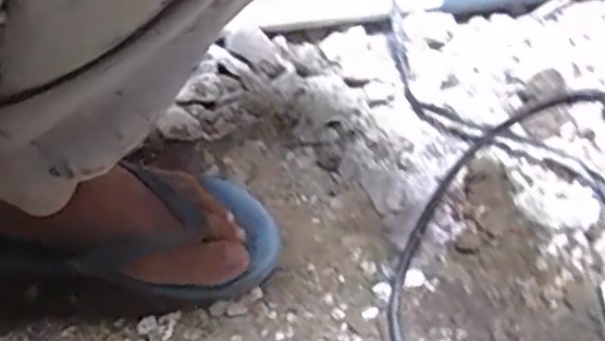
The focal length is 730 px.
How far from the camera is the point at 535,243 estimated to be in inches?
21.18

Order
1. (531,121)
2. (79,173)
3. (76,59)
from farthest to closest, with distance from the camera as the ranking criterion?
(531,121)
(79,173)
(76,59)

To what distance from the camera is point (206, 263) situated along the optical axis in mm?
506

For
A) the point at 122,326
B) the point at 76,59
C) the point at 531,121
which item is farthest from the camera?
the point at 531,121

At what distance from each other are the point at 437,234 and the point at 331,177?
0.093 meters

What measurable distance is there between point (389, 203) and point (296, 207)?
7.0 centimetres

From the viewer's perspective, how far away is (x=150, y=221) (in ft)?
1.665

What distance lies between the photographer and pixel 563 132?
597 mm

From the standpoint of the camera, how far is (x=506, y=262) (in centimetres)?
52.9

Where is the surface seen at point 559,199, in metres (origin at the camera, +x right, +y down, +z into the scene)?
(0.189, 0.022, 0.555)

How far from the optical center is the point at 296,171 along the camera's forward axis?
58.3 cm

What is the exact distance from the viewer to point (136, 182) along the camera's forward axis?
0.529 metres

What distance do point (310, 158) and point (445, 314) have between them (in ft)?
0.528

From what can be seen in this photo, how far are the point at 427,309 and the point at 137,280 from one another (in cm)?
20.4

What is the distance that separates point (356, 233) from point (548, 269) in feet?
0.449

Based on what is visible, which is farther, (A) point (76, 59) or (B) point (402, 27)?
(B) point (402, 27)

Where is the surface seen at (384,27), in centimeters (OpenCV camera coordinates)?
(7.1, -12.4, 65.4)

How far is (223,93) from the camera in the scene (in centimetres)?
62.0

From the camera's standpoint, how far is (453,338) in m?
0.500

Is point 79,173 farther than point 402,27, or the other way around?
point 402,27

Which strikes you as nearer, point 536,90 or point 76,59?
point 76,59

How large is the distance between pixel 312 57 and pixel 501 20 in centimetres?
16.6

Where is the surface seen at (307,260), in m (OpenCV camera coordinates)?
(0.003, 0.066, 0.537)
